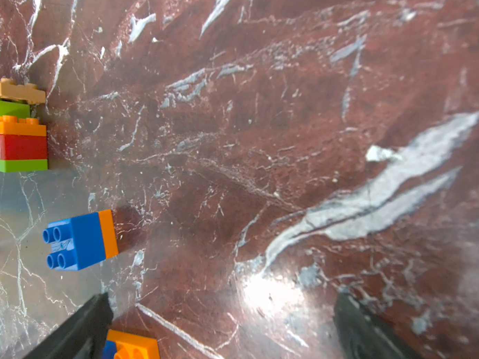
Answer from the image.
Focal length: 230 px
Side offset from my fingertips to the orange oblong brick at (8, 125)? left: 7 in
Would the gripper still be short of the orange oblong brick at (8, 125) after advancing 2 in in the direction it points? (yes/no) yes
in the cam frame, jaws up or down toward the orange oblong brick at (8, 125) up
